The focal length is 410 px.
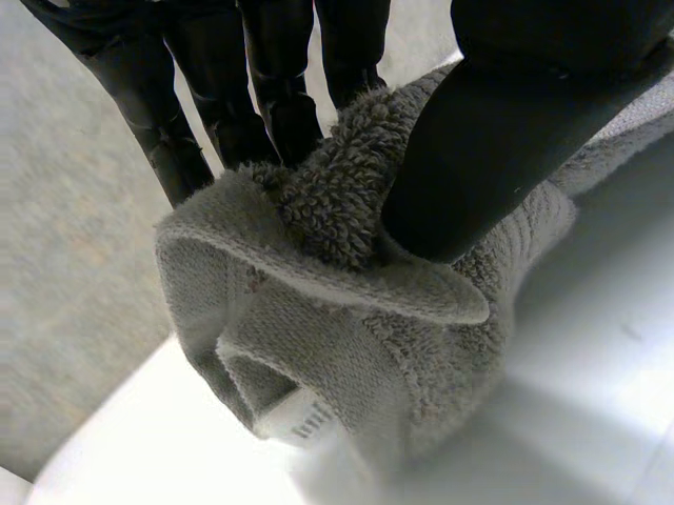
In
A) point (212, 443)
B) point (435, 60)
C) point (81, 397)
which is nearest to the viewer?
point (212, 443)

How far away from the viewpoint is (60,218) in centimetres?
50.8

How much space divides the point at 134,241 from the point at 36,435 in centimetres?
27.4

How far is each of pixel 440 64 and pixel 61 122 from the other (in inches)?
23.34

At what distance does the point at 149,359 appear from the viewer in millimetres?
564

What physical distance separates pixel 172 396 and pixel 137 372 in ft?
0.41

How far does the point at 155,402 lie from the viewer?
0.47m

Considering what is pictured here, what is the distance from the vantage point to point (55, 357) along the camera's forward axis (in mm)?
522

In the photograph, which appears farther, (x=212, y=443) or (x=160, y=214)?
(x=160, y=214)

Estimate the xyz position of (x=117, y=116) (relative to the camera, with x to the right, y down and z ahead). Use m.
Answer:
(-0.281, -0.178, 0.522)

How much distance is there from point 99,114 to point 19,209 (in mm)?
150

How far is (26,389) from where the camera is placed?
512 millimetres

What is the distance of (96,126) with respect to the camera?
0.51 metres

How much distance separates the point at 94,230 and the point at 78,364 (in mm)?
176

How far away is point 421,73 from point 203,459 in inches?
25.98

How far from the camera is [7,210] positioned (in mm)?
485

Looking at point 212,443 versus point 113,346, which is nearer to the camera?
point 212,443

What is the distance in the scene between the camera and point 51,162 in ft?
1.63

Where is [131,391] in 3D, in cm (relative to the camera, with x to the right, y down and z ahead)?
(-26.5, 17.4, 52.6)

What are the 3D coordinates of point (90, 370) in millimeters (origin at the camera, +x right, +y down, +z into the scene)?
(-327, 152, 540)

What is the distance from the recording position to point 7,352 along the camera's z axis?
50.0 centimetres

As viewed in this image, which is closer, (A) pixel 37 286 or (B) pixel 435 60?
(A) pixel 37 286

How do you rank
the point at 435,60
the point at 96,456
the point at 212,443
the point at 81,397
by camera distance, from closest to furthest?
the point at 212,443
the point at 96,456
the point at 81,397
the point at 435,60
